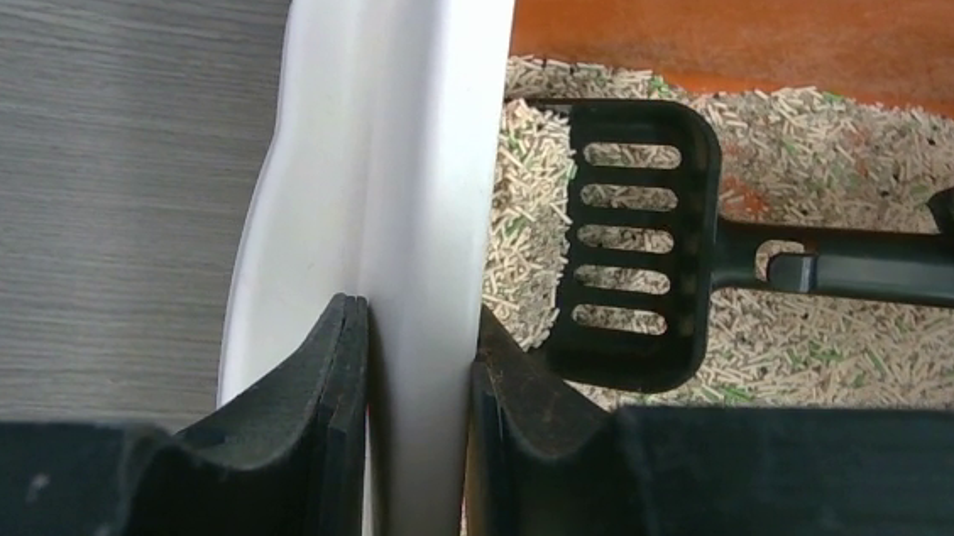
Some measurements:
[request] Reading this photo right to left, which comes first, the black scoop at (641, 242) or the litter at (834, 158)? Answer in JSON.
[reply] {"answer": "the litter"}
[request] Suppose the litter at (834, 158) stays put and the gripper edges left from the camera's view. Does the gap between them shrink? Answer in JSON.
[reply] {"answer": "no"}
[request] Reading the image line by line, starting at the top like a page of text, which of the black scoop at (641, 242) or the litter at (834, 158) comes later? Answer in JSON.
[reply] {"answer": "the black scoop"}
[request] After a top-bottom mirror of this image, would the black scoop at (641, 242) sit in the left or right half? Answer in JSON.
[reply] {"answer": "right"}
[request] If you cropped rows off the top of the photo one at a time, which of the black scoop at (641, 242) or the litter at (834, 158) would disappear first? Answer in JSON.
[reply] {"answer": "the litter"}
